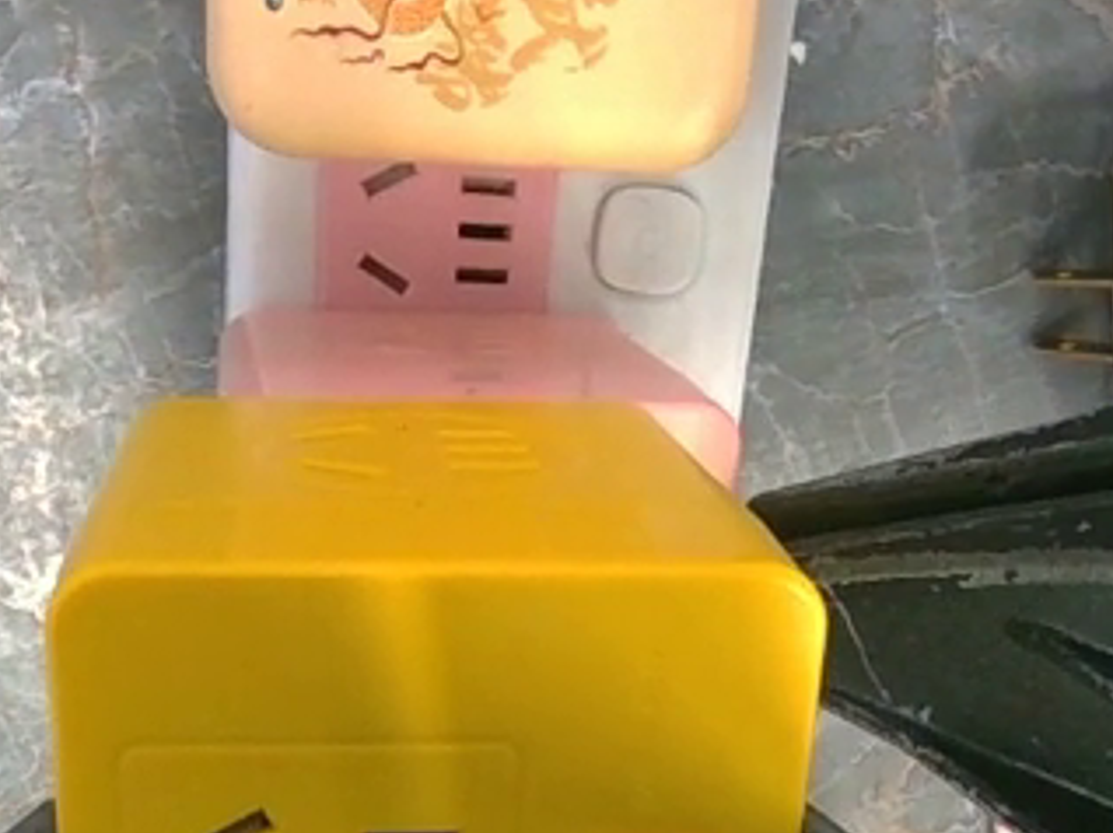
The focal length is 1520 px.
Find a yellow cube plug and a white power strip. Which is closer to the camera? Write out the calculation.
Yellow cube plug: pixel (439, 631), depth ≈ 11.1 cm
White power strip: pixel (656, 264), depth ≈ 22.0 cm
Comparison: 11.1 < 22.0
Closer to the camera: yellow cube plug
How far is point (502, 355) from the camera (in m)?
0.201
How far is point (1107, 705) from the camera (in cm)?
15.6
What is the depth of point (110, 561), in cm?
11.0
